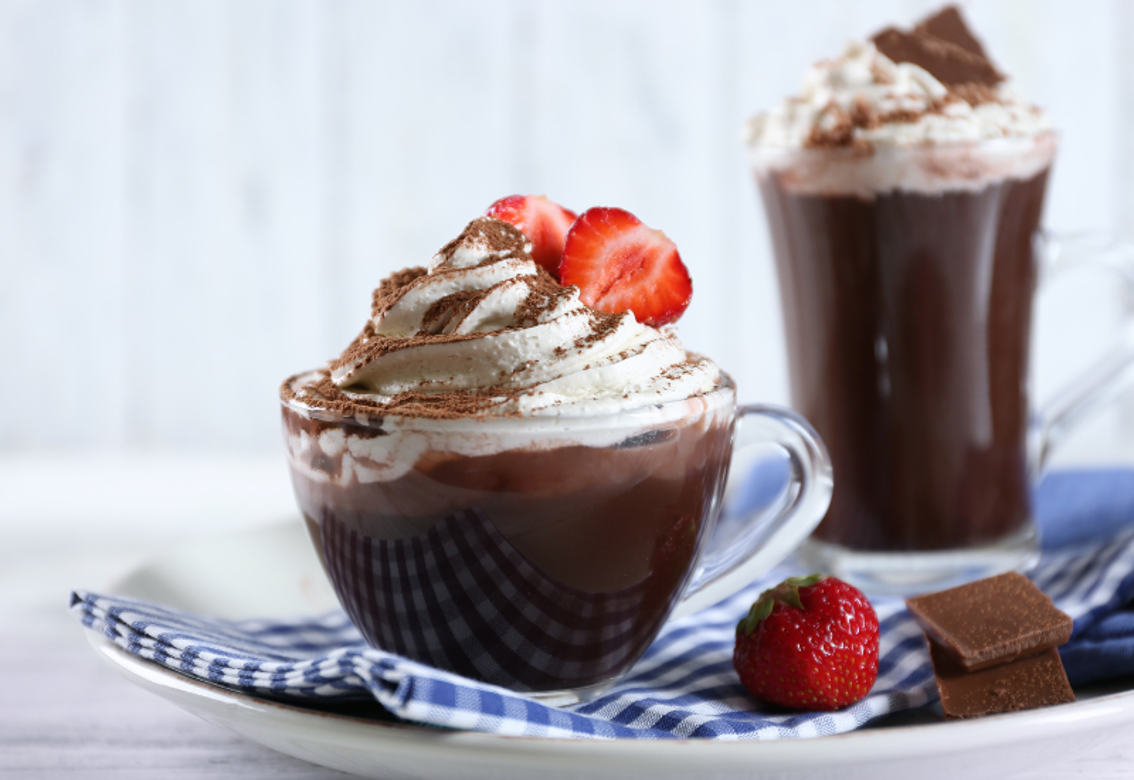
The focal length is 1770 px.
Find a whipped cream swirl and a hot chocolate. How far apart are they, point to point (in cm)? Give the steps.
Whipped cream swirl: at (508, 341), depth ≈ 35.4 cm
Hot chocolate: at (912, 281), depth ≈ 45.6 cm
Offset in the image plane ≈ 10.2 cm
Depth offset = 45.6 - 35.4 = 10.2 cm
Total distance = √(offset in the image plane² + depth offset²) = √(10.2² + 10.2²) = 14.4 cm
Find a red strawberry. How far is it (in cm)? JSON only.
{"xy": [808, 644], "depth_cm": 36.7}
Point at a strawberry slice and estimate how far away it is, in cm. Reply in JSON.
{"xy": [625, 267], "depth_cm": 37.6}
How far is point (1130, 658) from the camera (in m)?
0.372
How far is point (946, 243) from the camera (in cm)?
45.2
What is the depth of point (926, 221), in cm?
45.0
